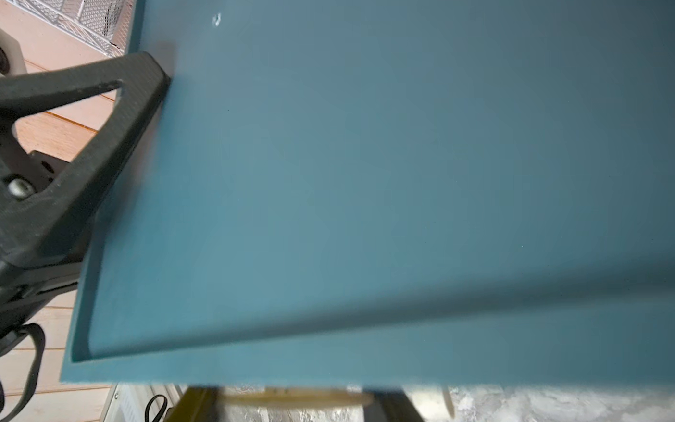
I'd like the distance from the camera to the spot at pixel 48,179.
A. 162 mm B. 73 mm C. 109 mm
C
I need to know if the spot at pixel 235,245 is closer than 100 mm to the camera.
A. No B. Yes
B
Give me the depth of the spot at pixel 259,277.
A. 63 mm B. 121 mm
A
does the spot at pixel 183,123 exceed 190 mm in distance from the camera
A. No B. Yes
A
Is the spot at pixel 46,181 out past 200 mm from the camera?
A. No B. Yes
A
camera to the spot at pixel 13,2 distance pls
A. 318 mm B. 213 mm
A
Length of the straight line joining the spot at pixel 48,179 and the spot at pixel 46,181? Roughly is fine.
8 mm
